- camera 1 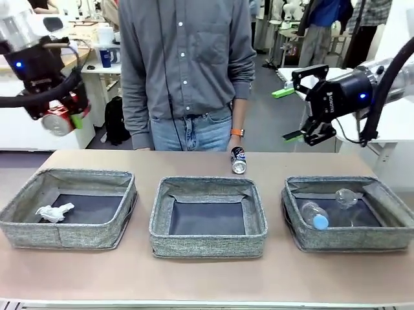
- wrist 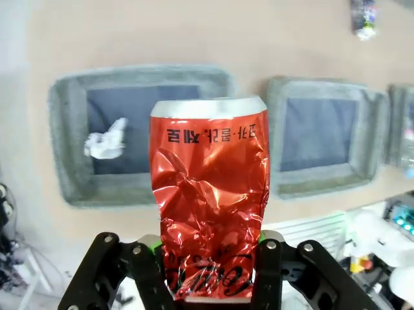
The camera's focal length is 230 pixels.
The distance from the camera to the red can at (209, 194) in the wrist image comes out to ten centimetres.
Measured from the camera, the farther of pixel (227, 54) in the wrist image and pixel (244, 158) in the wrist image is pixel (227, 54) in the wrist image.
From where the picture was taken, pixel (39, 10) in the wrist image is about thirty centimetres away.
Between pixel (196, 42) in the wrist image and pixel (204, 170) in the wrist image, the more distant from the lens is pixel (196, 42) in the wrist image.
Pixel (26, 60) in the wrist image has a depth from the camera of thirty-three centimetres.
